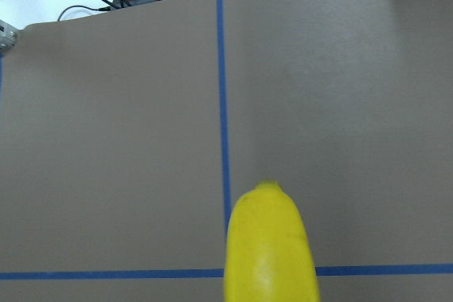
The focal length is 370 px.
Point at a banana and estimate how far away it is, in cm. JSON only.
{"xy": [271, 284], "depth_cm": 13.0}
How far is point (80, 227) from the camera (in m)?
0.512
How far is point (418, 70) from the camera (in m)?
0.448
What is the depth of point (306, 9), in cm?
50.4
